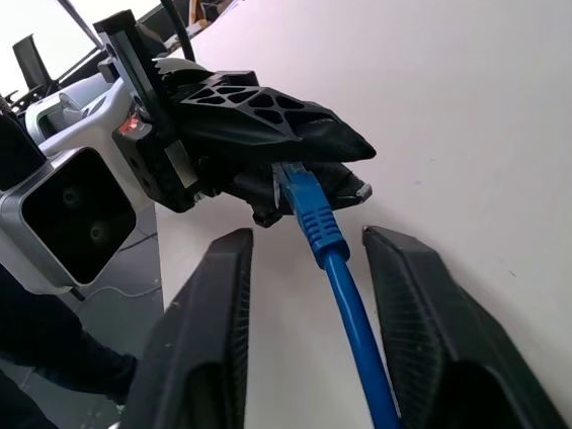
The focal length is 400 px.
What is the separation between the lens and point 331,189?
14.2 centimetres

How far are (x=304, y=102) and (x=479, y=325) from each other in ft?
0.31

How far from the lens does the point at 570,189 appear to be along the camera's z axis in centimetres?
17.6

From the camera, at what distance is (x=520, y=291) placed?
0.523 feet

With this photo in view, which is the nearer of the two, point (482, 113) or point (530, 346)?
point (530, 346)

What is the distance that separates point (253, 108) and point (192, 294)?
3.20 inches

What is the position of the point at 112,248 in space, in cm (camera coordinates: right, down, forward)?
(-7.1, 1.4, 16.1)

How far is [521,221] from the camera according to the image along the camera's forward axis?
0.18 meters

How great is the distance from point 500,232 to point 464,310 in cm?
13.0

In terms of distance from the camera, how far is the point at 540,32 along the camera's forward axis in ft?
0.81

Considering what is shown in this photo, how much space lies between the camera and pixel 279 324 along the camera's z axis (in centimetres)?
20.0

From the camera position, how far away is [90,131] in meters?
0.18

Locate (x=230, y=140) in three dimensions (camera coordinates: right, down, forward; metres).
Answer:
(-0.019, -0.026, 0.139)

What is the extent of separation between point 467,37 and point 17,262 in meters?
0.30

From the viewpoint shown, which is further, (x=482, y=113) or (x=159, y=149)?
(x=482, y=113)

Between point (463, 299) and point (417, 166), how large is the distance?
167 mm

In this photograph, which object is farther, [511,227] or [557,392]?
[511,227]

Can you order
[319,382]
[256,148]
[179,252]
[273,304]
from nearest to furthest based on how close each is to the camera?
1. [256,148]
2. [319,382]
3. [273,304]
4. [179,252]

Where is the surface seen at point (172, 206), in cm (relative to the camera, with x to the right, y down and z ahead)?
(-4.9, -0.3, 17.2)

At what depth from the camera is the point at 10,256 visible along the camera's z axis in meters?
0.14

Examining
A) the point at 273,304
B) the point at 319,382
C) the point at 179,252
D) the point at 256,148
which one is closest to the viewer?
the point at 256,148

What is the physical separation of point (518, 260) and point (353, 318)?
113mm

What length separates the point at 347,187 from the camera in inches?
5.64
